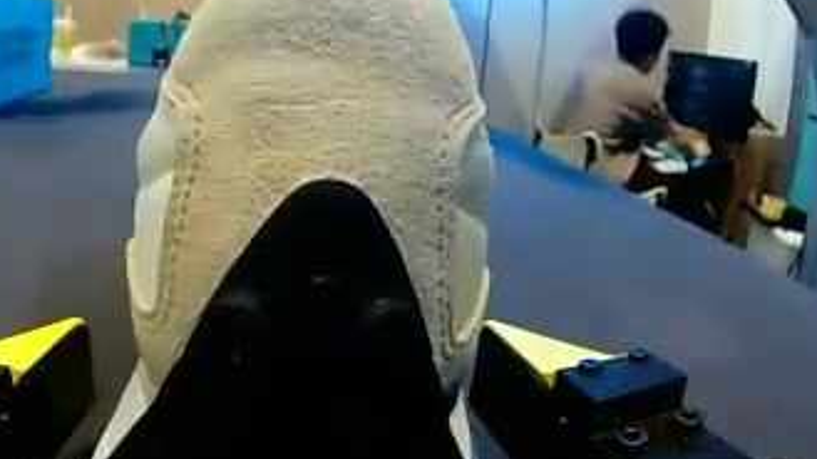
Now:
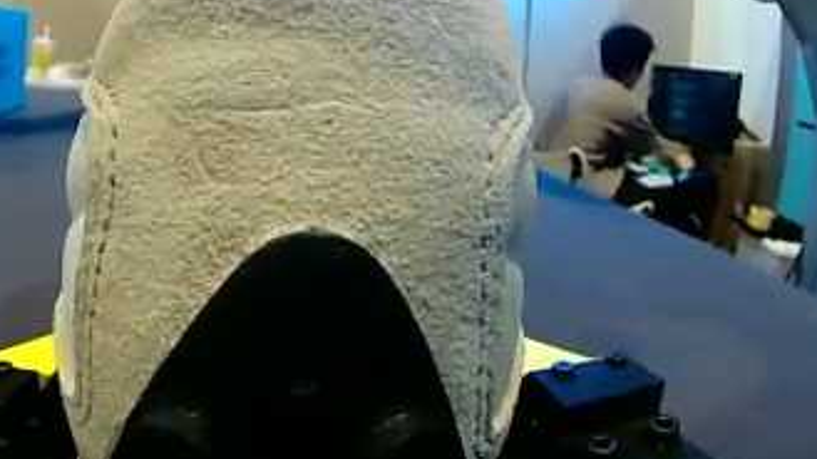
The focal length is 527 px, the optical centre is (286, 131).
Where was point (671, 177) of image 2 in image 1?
[686, 163]
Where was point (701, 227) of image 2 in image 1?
[714, 215]
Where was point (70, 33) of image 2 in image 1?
[89, 13]
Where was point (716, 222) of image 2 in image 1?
[729, 210]
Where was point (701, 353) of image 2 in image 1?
[682, 329]
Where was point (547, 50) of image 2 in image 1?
[563, 34]
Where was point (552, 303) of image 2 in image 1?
[546, 278]
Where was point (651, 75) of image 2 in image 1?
[667, 61]
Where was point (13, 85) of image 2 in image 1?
[41, 67]
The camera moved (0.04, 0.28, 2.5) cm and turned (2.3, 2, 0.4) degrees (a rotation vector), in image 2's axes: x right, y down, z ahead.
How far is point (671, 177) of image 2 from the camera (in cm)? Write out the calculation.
Match in image 1: (686, 163)
Lens distortion: too large to triangulate
Depth ≈ 179.6 cm
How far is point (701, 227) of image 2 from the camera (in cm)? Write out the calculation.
Match in image 1: (714, 215)
Lens distortion: too large to triangulate
Depth ≈ 183.3 cm
